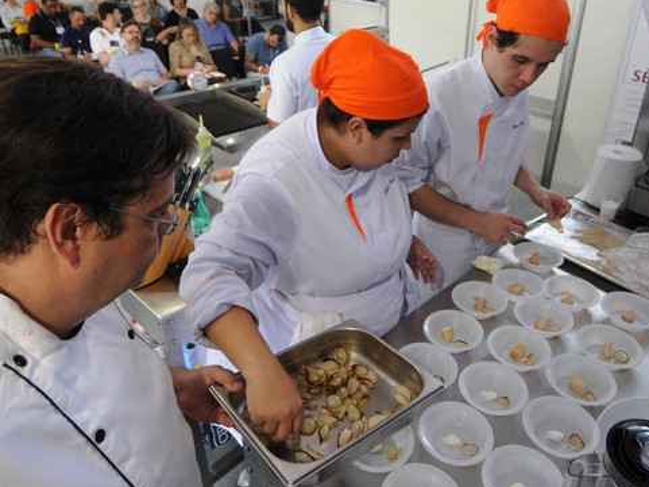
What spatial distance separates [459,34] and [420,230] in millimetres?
2872

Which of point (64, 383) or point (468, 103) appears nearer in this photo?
point (64, 383)

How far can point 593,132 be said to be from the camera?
148 inches

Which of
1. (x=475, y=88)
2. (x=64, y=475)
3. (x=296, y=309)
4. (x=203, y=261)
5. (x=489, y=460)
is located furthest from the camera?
(x=475, y=88)

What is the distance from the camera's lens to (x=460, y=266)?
6.62 feet

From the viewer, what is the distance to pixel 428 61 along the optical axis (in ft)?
15.0

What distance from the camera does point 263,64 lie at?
6335 mm

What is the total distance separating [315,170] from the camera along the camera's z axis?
129cm

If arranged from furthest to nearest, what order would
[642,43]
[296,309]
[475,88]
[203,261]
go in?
[642,43] > [475,88] > [296,309] > [203,261]

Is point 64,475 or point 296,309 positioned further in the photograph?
point 296,309

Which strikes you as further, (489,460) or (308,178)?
(308,178)

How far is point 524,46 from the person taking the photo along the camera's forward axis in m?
1.60

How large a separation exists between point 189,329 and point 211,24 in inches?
221

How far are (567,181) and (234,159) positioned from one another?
8.98 ft

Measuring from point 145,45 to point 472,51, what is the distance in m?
3.91

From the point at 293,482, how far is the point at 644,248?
1419mm

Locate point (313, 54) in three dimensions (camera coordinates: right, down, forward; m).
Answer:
(-0.05, -1.03, 2.86)

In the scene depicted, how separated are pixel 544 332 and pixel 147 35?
7.14 metres

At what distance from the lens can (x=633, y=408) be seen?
3.65ft

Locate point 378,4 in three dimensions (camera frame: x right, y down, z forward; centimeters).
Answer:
(52, -227, 496)

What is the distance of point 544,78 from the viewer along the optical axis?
3.90m

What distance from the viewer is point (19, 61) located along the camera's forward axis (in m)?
0.67

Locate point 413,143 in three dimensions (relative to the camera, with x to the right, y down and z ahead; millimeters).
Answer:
(315, -351, 1828)
